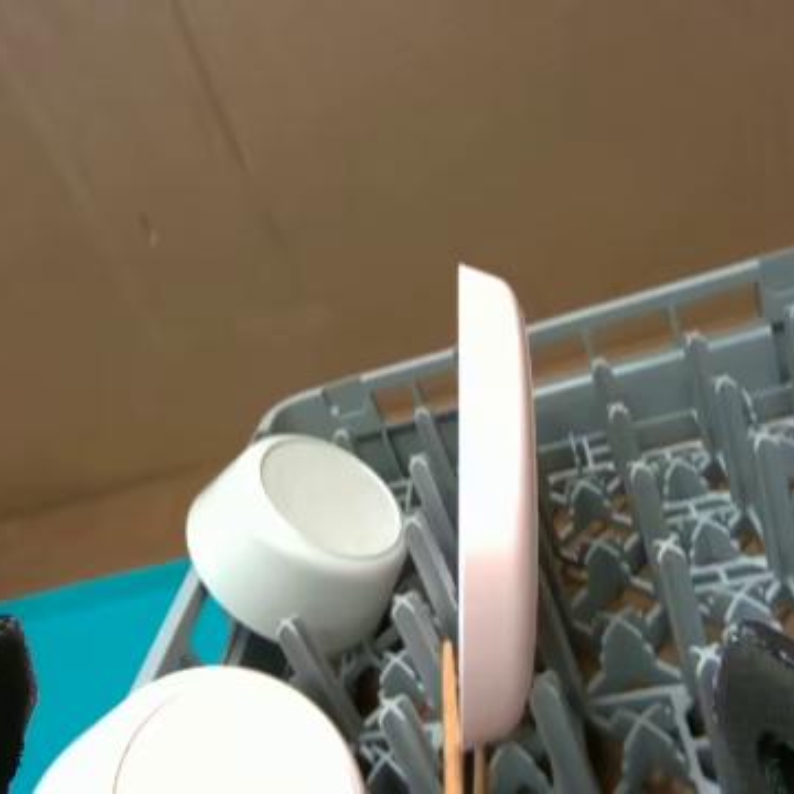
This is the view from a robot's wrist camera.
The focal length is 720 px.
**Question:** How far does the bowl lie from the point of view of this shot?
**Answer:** ~334 millimeters.

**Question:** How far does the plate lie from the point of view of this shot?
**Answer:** ~198 millimeters.

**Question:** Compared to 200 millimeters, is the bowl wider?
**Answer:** No.

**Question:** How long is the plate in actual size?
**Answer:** ~146 millimeters.

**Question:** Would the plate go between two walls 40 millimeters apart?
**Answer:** Yes.

